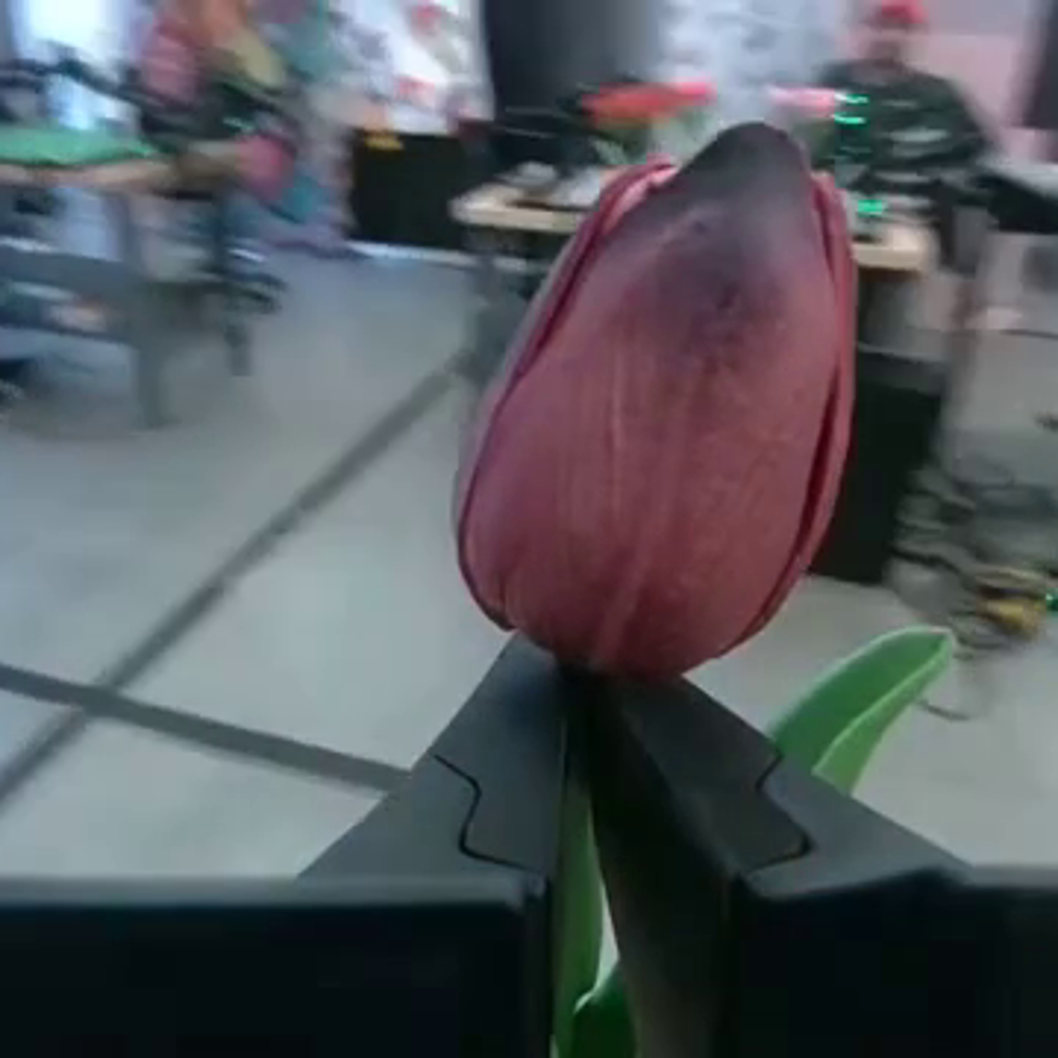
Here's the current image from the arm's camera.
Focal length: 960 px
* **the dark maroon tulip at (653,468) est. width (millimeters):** 34
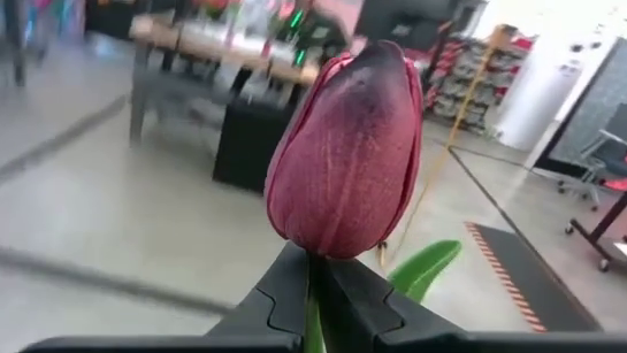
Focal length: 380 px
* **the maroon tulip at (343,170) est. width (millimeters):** 34
